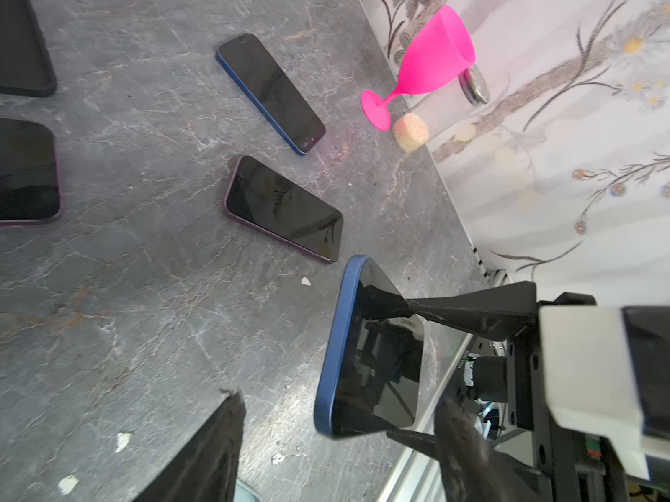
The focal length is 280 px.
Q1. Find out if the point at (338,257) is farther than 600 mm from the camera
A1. Nope.

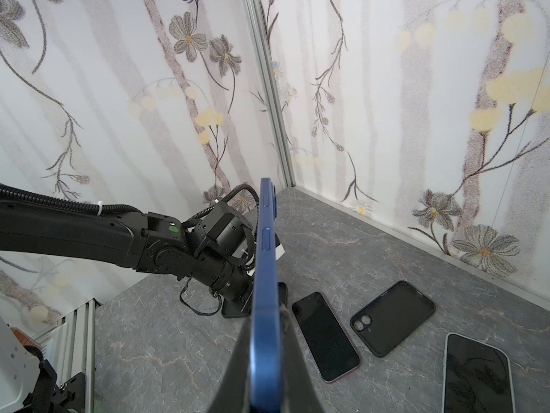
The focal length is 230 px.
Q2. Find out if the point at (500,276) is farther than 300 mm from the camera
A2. Yep.

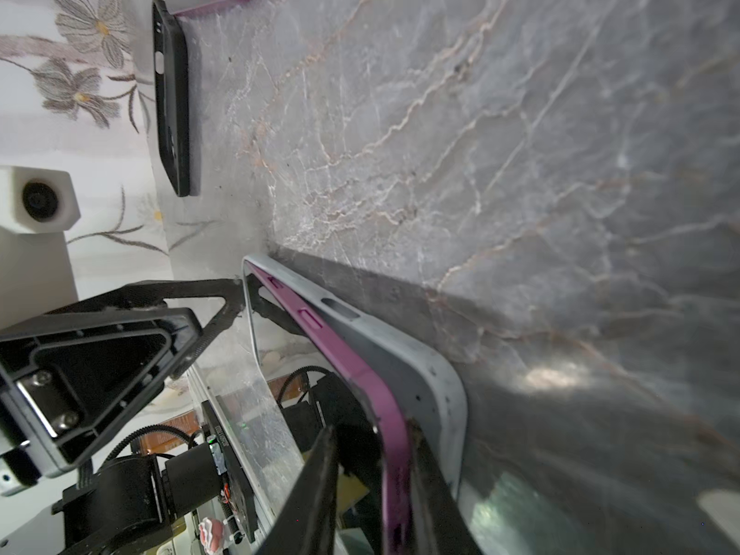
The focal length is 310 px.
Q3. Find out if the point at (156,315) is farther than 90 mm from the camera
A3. Yep.

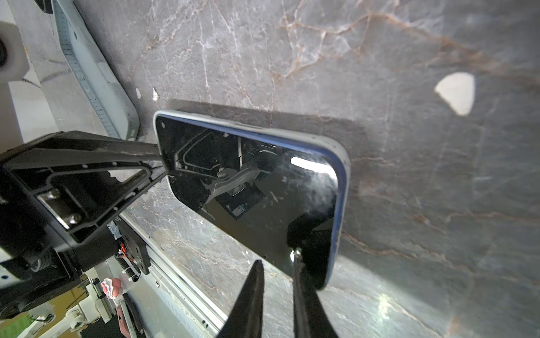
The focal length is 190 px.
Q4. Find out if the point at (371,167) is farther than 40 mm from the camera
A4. Yep.

